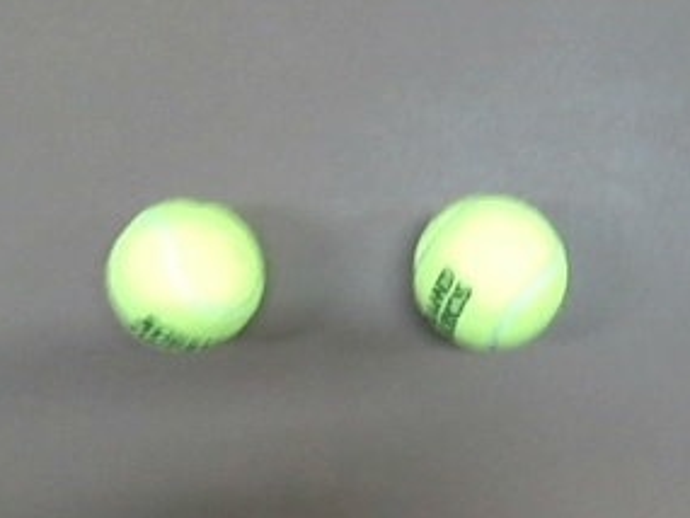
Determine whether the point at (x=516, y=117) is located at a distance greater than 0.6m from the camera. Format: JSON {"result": false}
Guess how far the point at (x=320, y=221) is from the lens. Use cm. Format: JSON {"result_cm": 46}
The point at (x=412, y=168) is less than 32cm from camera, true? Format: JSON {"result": false}
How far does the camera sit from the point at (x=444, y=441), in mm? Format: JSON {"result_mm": 455}
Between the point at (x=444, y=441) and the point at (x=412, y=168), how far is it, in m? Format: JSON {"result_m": 0.13}
